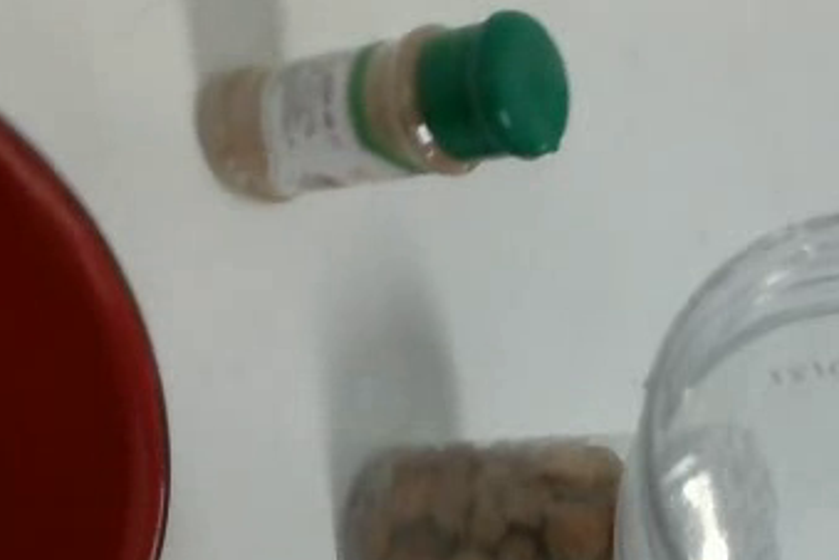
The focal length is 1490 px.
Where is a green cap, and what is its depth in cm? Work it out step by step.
Position in the image: (491, 80)
Opposite edges: (423, 116), (562, 69)
Apparent size = sqrt((562 - 423)^2 + (116 - 69)^2) = 147 px
Physical size ≈ 3.8 cm
Depth = focal length * physical size / apparent size = 1490 * 3.8 / 147 = 38.5 cm
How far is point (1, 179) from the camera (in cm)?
30.0
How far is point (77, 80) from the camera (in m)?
0.383
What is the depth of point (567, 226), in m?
0.559
